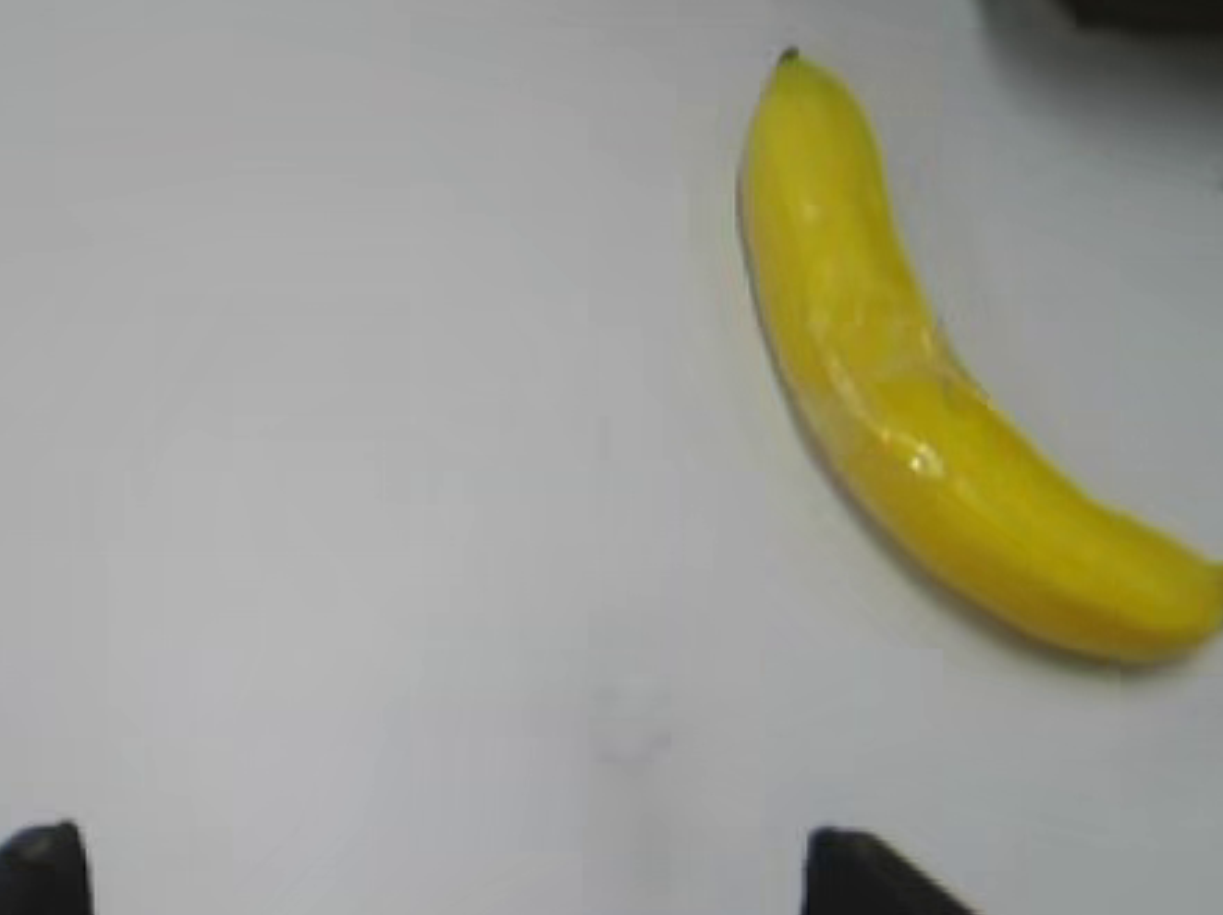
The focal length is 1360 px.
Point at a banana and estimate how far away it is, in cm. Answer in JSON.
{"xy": [938, 397], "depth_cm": 33.4}
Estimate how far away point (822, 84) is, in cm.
37.4
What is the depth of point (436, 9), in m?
0.412
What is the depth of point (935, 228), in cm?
39.4
